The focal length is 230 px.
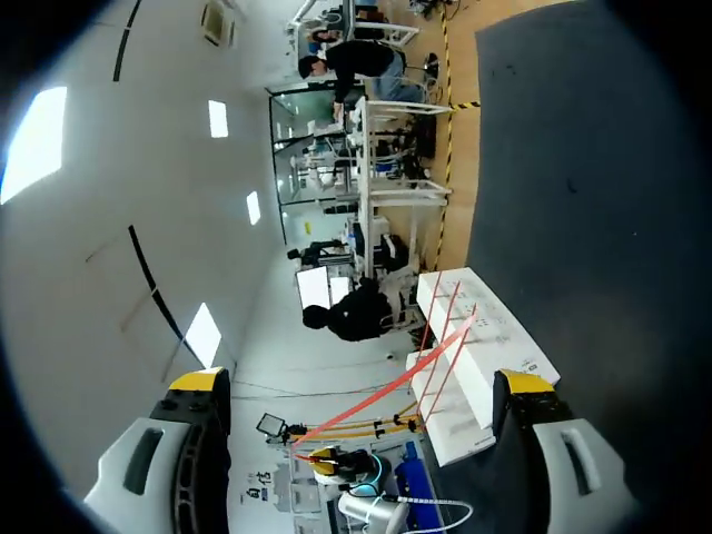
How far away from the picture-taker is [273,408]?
2.35 m

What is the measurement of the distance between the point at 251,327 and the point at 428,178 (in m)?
3.48

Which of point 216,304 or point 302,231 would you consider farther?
point 302,231

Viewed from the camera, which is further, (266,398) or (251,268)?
(251,268)

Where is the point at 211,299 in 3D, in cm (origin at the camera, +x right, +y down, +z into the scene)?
(-192.5, 35.3, 255.9)

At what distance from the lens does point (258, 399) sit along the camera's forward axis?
2439mm

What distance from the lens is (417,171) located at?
2404mm

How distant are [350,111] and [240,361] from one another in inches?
135.50

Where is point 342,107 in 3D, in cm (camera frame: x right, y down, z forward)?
(-17.0, -140.9, 164.5)

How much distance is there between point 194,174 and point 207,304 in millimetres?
1602

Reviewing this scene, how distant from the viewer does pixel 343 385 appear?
2.68 meters

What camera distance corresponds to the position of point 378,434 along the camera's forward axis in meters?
1.63

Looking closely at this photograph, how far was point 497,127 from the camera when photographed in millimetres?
269

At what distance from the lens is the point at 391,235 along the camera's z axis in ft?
12.31

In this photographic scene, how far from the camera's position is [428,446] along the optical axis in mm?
680

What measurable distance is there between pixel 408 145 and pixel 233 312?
335.8cm

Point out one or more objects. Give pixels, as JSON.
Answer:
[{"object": "tape", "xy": [427, 361]}]

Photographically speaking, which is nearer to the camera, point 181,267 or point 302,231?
point 181,267
